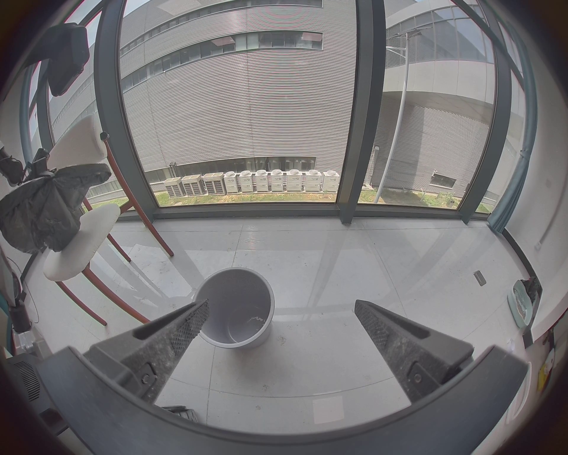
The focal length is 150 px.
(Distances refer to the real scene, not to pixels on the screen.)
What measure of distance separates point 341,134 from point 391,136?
32.4 centimetres

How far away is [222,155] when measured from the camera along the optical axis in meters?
0.774

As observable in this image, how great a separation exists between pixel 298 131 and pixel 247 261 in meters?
0.685

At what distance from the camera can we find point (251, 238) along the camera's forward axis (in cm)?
73.1

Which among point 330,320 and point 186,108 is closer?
point 330,320

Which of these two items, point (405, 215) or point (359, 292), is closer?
point (359, 292)

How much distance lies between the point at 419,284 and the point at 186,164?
135.4 cm

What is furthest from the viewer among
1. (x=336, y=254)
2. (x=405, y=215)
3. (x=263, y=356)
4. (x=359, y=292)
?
(x=405, y=215)

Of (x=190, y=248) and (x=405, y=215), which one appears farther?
(x=405, y=215)

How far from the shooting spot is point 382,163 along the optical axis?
30.24 inches

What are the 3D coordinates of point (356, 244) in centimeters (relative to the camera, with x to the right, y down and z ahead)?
(35.7, 7.6, 70.1)

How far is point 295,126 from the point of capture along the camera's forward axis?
693 mm

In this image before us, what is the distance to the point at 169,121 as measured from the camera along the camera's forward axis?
2.038ft

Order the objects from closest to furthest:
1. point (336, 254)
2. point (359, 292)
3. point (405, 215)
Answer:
point (359, 292)
point (336, 254)
point (405, 215)

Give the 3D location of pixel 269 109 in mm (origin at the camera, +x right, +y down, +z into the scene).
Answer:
(-64, -571, 624)

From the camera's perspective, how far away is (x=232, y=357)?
34.6 centimetres

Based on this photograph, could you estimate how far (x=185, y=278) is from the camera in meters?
0.587

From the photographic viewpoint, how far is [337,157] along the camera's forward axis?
2.540ft

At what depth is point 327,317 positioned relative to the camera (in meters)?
0.446

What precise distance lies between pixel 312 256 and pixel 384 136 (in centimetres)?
78.1

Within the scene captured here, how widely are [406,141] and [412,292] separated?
2.758 ft

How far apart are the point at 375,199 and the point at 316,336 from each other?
86.8cm

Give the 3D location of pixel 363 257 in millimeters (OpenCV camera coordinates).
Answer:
(357, 131, 632)
